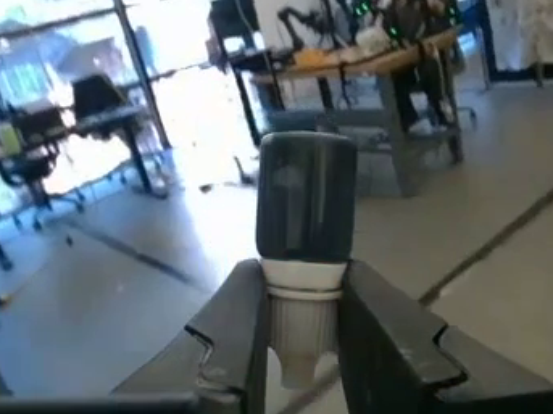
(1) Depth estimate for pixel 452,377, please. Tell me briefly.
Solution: Pixel 452,377 sits about 6 cm away.
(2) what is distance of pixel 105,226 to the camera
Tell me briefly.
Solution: About 398 cm.
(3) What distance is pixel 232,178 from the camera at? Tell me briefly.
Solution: Maybe 413 cm.
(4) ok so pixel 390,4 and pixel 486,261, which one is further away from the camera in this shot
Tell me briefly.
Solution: I think pixel 390,4.
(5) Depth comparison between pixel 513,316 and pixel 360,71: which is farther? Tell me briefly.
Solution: That would be pixel 360,71.
